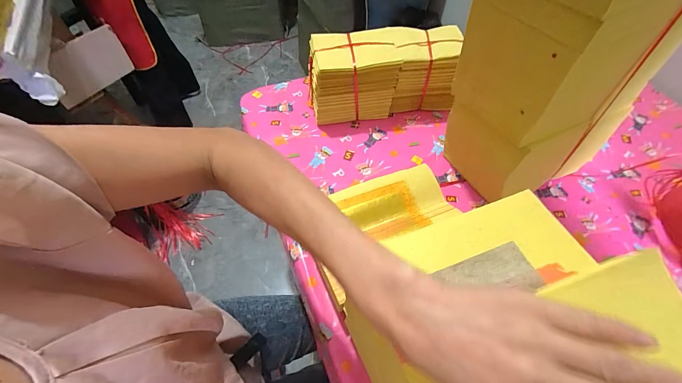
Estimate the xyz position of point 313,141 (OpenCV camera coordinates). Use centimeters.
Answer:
(-5.7, -10.4, 63.4)

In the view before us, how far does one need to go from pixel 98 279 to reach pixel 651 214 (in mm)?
828

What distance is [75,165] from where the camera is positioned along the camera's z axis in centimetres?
20.6

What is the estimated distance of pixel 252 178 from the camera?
0.864 ft

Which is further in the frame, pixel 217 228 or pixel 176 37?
pixel 176 37

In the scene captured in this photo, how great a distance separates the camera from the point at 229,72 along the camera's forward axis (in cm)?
189.9

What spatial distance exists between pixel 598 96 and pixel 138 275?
0.574 m

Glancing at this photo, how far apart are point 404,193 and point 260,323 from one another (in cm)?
37.7

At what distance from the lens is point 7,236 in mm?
171

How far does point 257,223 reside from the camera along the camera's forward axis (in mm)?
1336

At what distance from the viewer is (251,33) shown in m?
2.032

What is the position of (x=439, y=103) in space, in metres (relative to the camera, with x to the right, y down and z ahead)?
(0.222, -0.199, 0.688)

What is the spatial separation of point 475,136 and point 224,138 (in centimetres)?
40.4

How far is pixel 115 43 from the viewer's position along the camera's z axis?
1048 mm

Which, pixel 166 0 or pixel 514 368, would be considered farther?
pixel 166 0

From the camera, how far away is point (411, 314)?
0.627 feet

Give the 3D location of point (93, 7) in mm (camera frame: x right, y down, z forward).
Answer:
(-989, -738, 1214)

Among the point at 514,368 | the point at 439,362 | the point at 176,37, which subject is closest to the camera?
the point at 514,368

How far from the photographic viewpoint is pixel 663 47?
0.388 meters

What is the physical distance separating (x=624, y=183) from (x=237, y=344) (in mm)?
787

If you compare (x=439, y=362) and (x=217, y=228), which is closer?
(x=439, y=362)

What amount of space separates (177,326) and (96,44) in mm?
1196

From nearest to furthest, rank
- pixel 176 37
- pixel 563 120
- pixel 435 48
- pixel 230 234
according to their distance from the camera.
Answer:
1. pixel 563 120
2. pixel 435 48
3. pixel 230 234
4. pixel 176 37
